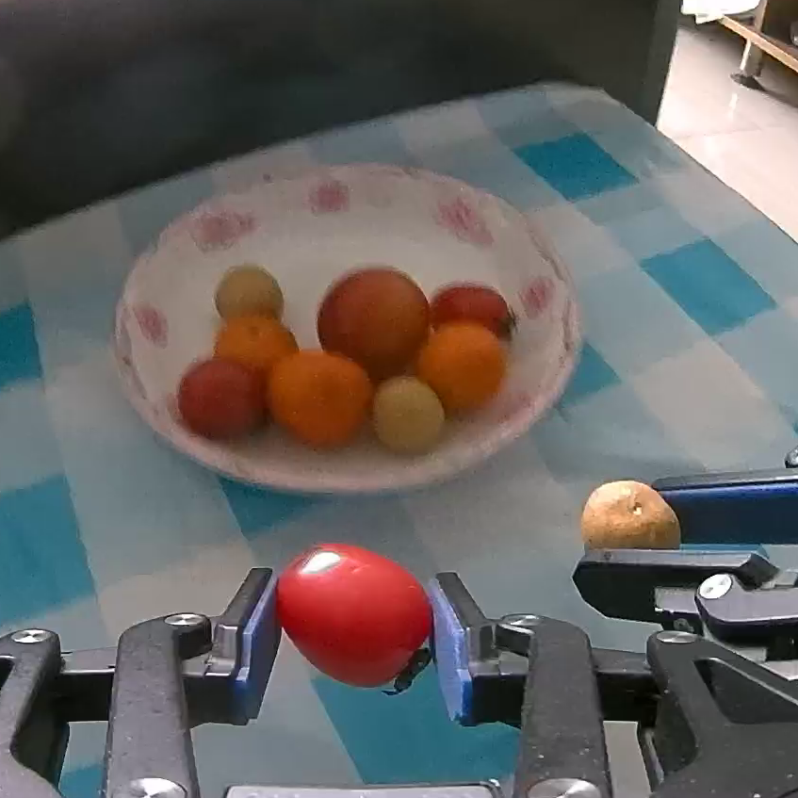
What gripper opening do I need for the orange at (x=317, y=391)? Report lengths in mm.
~36 mm

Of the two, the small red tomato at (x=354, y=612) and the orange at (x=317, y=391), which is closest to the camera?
the small red tomato

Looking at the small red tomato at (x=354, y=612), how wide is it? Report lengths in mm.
~31 mm

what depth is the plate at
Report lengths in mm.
~327 mm

